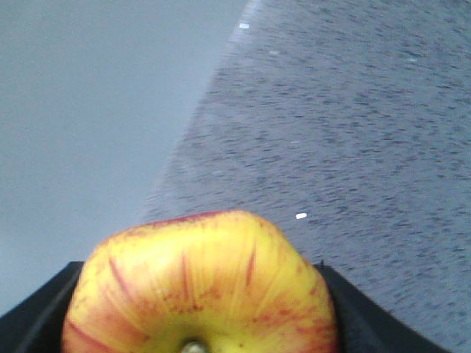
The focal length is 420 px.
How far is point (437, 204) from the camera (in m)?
0.243
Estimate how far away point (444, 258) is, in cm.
23.5
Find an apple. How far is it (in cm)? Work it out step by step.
Position in the image: (198, 311)
Edges: (69, 309), (333, 309)
Apparent size = 333 - 69 = 264 px
Real size ≈ 5.8 cm
Distance from the camera = focal length × real size / apparent size = 420 × 5.8 / 264 = 9.2 cm
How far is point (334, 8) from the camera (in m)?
0.282
